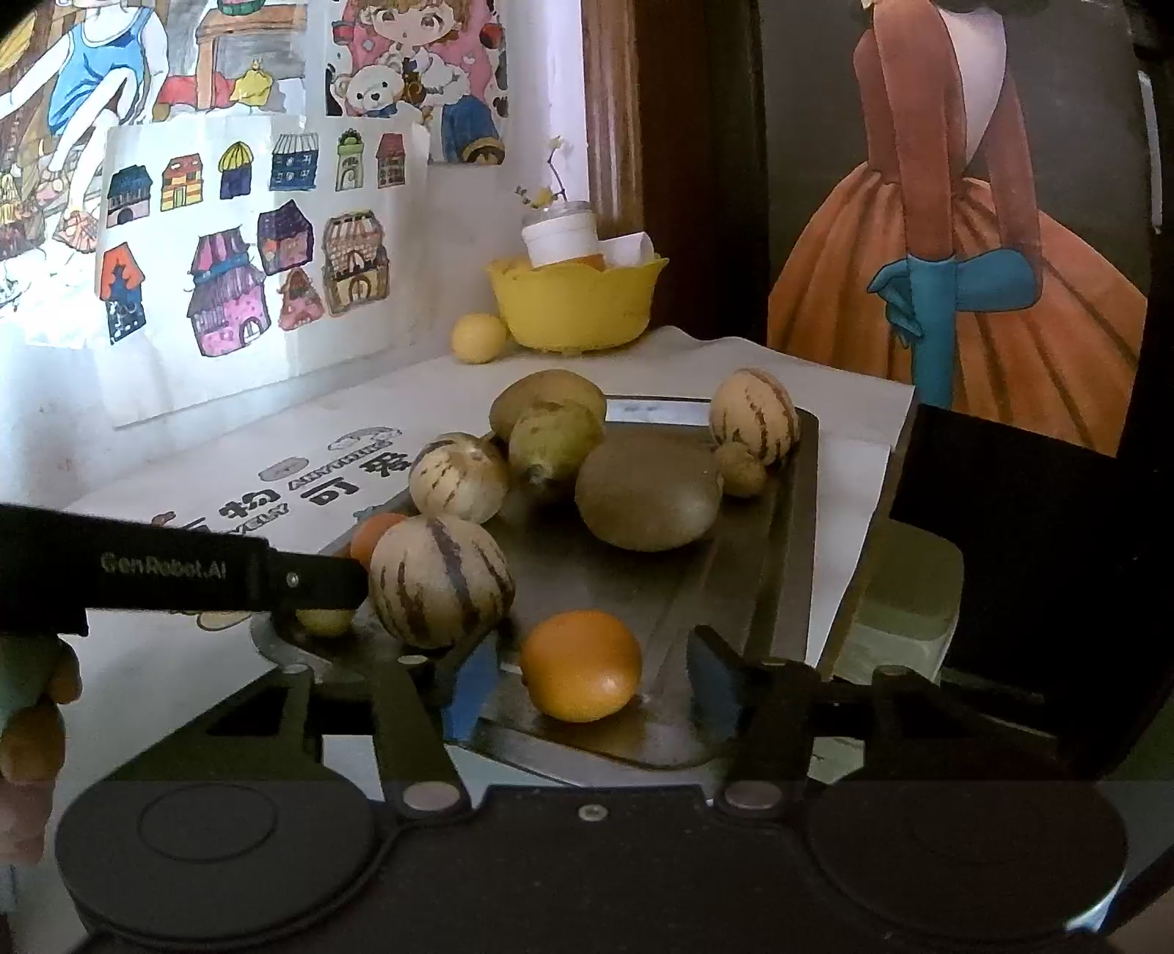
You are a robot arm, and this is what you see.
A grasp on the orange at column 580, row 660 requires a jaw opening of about 3 centimeters.
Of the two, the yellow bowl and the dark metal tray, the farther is the yellow bowl.
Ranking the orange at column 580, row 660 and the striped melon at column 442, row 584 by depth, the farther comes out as the striped melon.
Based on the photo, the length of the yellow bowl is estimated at 17 centimeters.
